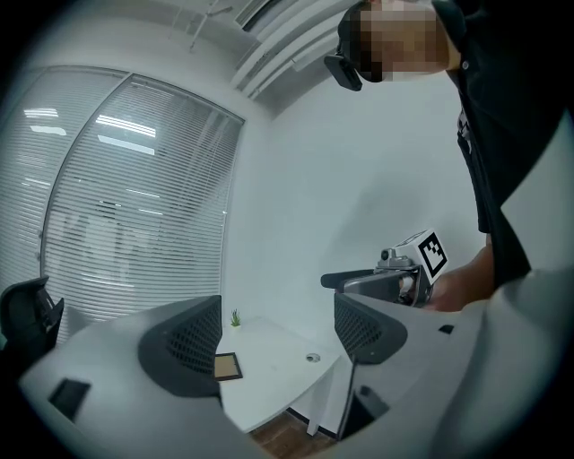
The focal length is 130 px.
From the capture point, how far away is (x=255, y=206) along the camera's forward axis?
3.464 feet

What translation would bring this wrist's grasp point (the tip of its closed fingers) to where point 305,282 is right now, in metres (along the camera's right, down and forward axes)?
(0.097, 0.237, 0.592)

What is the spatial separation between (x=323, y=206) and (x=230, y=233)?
62.5 centimetres

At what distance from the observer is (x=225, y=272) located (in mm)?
826

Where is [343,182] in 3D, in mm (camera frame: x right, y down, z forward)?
(297, -246, 652)

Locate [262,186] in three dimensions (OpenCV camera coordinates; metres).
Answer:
(-0.201, -0.365, 1.114)

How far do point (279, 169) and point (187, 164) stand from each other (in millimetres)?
649

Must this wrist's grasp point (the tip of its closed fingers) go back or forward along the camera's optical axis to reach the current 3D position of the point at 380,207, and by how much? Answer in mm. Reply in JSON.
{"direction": "forward", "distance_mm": 409}

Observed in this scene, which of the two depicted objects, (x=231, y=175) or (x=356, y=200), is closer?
(x=356, y=200)

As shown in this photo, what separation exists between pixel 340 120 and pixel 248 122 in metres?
0.894

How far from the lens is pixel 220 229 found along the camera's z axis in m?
0.846

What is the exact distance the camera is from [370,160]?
56.6cm

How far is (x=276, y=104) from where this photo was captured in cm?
128.5

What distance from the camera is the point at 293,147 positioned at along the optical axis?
3.082 feet

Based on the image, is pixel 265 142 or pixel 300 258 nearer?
pixel 300 258

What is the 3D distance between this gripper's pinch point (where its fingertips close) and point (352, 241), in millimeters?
556

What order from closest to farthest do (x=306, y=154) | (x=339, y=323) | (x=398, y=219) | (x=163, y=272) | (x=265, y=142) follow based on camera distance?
(x=339, y=323) < (x=398, y=219) < (x=163, y=272) < (x=306, y=154) < (x=265, y=142)

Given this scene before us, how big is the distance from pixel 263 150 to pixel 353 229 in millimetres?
1115

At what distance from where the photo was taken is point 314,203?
74.6 cm

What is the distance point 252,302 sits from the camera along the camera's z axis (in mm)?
914

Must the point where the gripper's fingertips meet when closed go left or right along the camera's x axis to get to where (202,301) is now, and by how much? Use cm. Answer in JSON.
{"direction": "left", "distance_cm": 5.5}

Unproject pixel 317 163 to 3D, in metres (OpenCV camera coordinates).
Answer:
(0.191, -0.407, 0.773)

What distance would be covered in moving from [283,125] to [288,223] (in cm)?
97.1

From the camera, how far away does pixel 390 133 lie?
0.501 metres

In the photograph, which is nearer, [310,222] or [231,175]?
[310,222]

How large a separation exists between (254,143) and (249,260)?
41.18 inches

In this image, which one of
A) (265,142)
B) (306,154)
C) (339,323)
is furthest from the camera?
(265,142)
